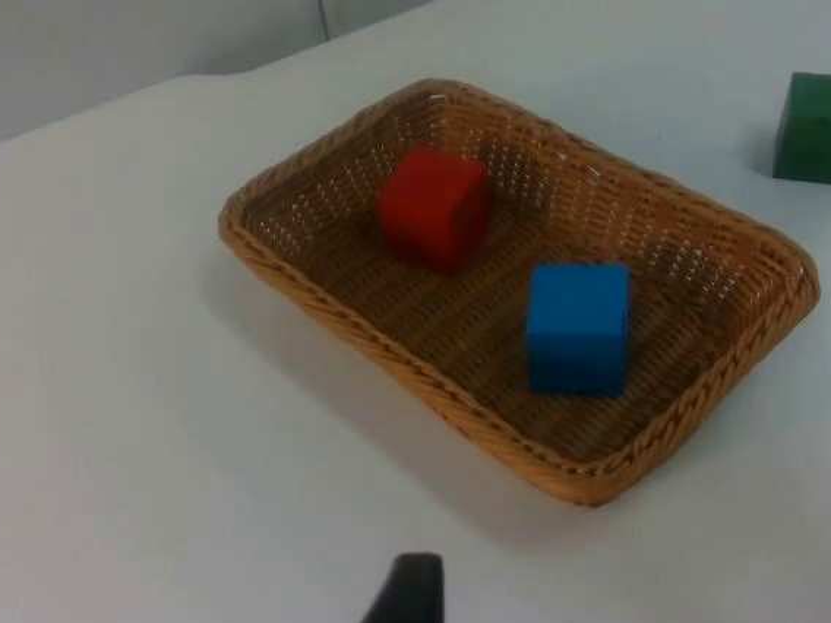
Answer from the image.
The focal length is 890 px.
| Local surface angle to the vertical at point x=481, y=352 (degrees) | 89 |
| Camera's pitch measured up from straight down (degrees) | 44 |
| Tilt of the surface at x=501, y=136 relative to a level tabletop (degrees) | 70 |
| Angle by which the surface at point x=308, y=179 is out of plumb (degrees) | 7 |
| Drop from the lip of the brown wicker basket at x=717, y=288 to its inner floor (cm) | 5.5 |
